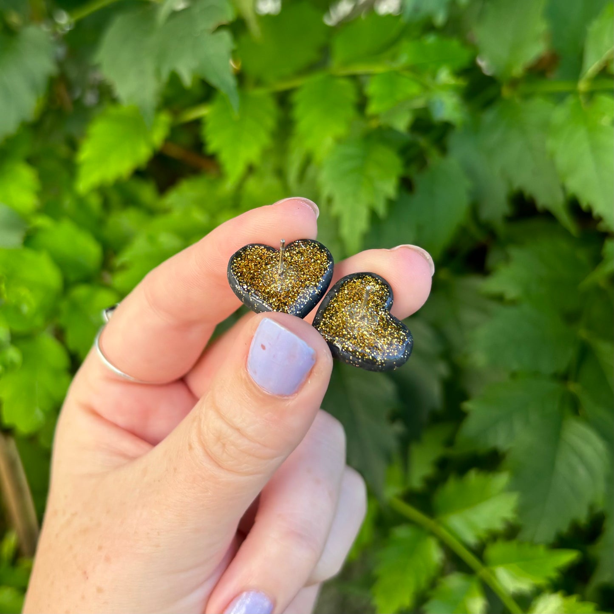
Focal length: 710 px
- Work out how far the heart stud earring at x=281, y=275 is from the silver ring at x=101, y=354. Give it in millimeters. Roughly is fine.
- 54 millimetres
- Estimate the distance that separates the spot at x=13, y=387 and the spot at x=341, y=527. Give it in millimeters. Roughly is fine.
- 83 millimetres
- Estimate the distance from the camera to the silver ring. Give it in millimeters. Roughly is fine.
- 158 millimetres
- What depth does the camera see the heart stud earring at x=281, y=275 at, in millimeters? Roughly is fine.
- 126 millimetres
